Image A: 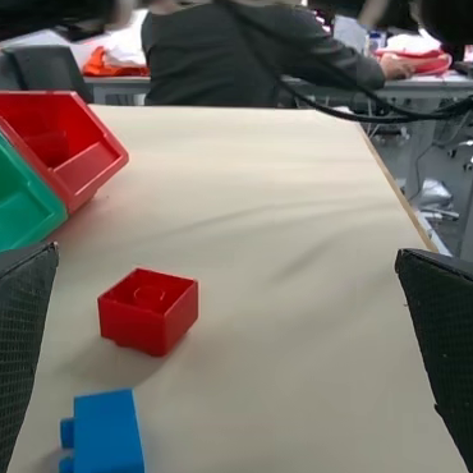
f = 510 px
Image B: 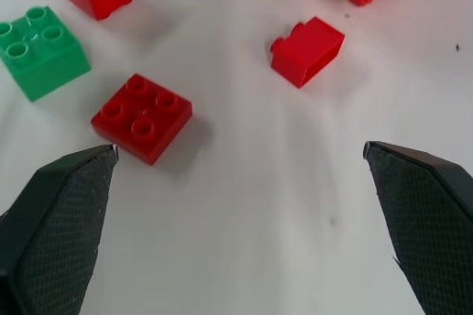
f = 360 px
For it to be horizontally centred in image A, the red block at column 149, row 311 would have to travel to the right.
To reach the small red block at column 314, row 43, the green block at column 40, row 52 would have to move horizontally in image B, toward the right.
